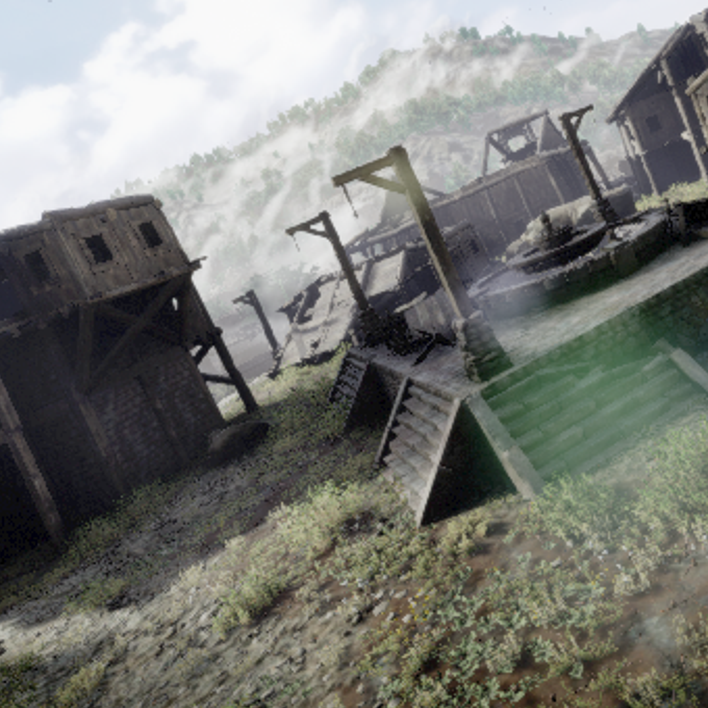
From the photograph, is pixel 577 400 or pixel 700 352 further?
pixel 700 352

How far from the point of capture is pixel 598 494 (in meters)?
10.2

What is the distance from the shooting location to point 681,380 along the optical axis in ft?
38.6

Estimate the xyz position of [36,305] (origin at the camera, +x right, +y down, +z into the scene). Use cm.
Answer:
(-1008, -182, 2317)

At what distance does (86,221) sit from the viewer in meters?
22.9

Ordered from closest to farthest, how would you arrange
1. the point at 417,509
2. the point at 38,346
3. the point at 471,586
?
the point at 471,586, the point at 417,509, the point at 38,346

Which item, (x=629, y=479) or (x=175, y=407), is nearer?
(x=629, y=479)

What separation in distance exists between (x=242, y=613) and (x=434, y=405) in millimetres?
4881

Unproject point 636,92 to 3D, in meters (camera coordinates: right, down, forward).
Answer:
(17.71, -16.31, 37.78)

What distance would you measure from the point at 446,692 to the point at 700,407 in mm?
6344

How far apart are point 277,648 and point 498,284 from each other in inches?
489

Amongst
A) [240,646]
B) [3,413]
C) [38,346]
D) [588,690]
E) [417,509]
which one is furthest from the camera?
[38,346]

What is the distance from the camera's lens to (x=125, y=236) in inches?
948

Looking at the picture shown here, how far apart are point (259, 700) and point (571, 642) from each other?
14.1ft

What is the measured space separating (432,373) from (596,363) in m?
4.03

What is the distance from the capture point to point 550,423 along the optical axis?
1164 cm

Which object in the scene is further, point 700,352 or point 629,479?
point 700,352

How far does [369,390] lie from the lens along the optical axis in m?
20.0

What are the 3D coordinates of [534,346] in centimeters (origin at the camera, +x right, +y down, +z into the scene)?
(376, -19, 1355)

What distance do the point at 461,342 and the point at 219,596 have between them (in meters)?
6.29

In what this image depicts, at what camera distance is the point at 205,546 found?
54.6 ft

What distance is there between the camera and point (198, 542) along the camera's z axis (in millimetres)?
17117

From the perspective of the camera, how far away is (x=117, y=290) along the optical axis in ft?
75.6
